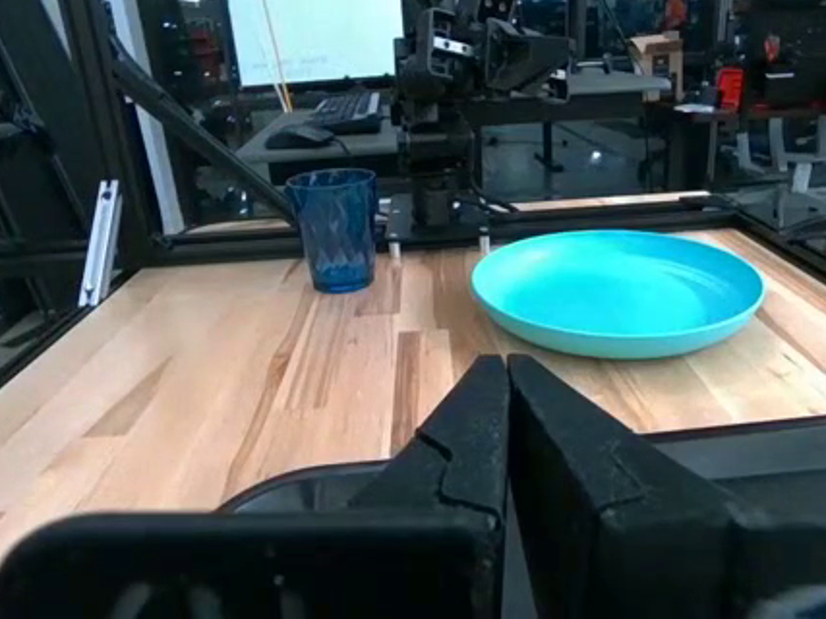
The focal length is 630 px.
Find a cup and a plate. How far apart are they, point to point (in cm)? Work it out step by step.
Cup: at (333, 196), depth ≈ 61.3 cm
Plate: at (604, 293), depth ≈ 60.9 cm
Offset across the image ≈ 28.0 cm
Depth offset = 61.3 - 60.9 = 0.4 cm
Total distance = sqrt(offset across the image^2 + depth offset^2) = sqrt(28.0^2 + 0.4^2) = 28.0 cm
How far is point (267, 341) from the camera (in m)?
0.551
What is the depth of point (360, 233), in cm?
63.9
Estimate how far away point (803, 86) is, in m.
2.164
